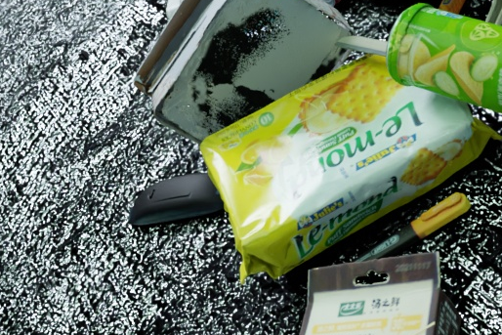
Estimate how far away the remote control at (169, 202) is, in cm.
91.3
